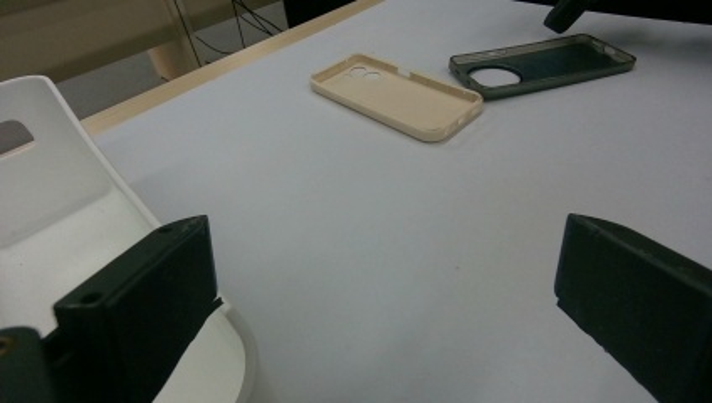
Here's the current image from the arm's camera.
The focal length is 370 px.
[request] Estimate how far from the lens pixel x=465, y=101 is. Use m.
[reply] 0.343
[request] Tell me the distance from the viewpoint to pixel x=376, y=109. Use m.
[reply] 0.334
[request] Compute the depth of pixel x=370, y=376 in camera coordinates. Use m.
[reply] 0.177
[request] What's the camera depth reading for pixel x=264, y=74 in m?
[reply] 0.423
[request] Can you measure pixel x=376, y=230 to pixel x=465, y=101 in m?
[reply] 0.177
